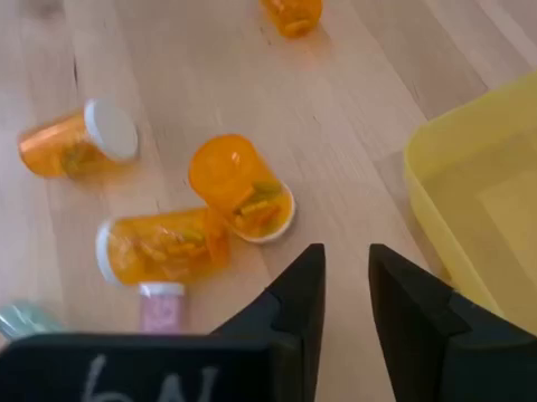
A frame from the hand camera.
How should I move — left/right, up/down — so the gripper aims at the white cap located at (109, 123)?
Needs 156mm to the left and 18mm up to point at the white cap located at (109, 123).
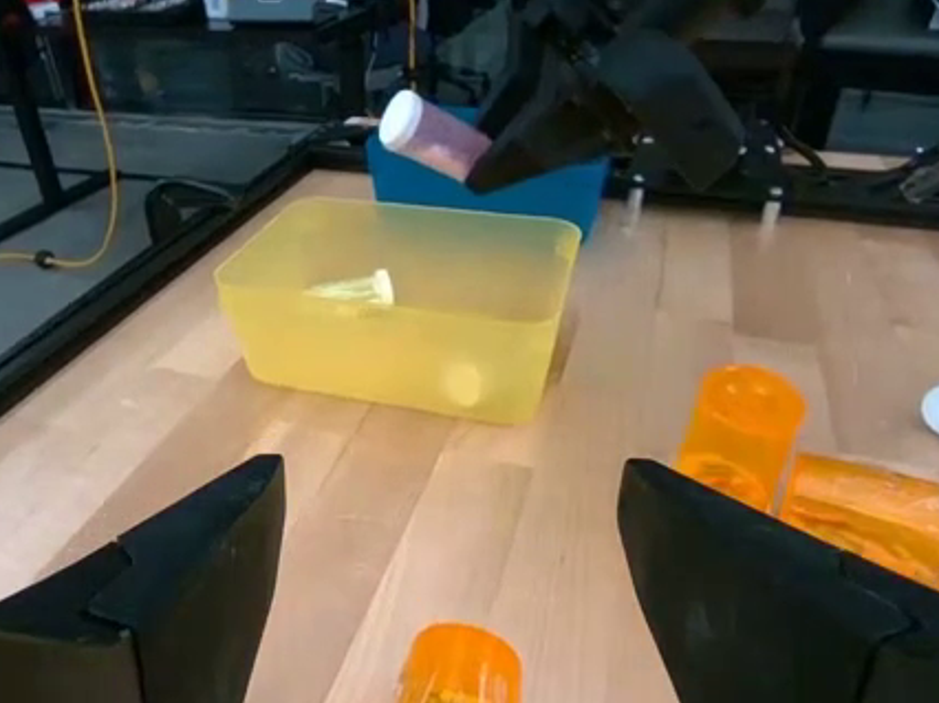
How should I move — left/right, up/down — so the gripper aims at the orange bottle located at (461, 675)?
Needs 13mm to the right and 120mm down to point at the orange bottle located at (461, 675).
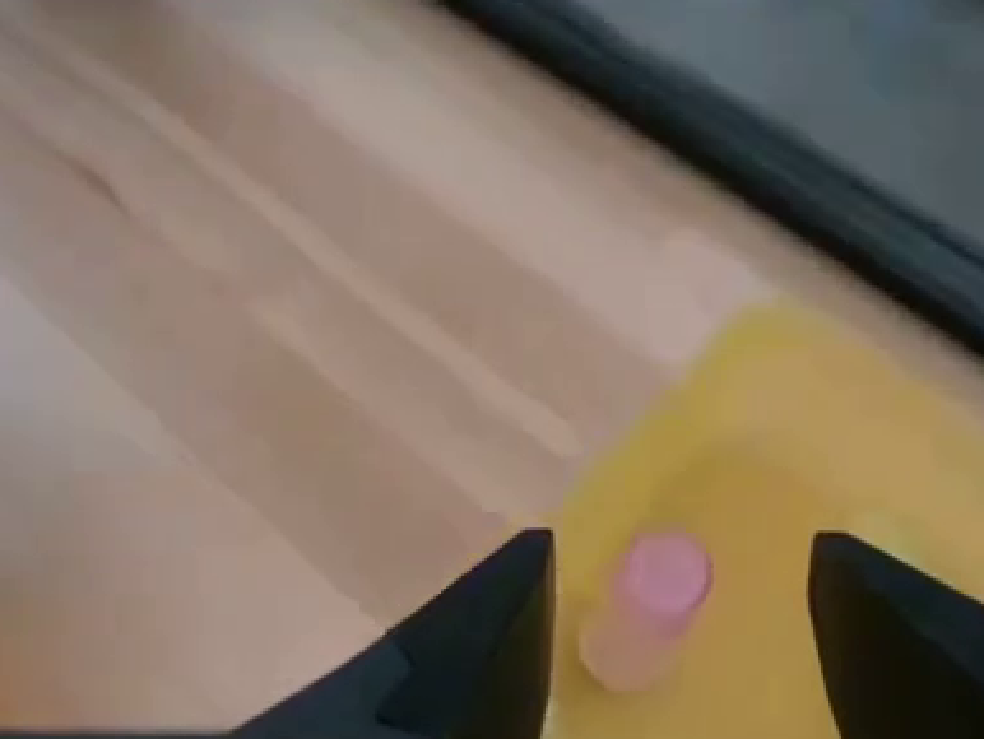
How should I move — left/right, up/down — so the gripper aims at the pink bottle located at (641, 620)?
Needs 1mm to the left and 55mm down to point at the pink bottle located at (641, 620).
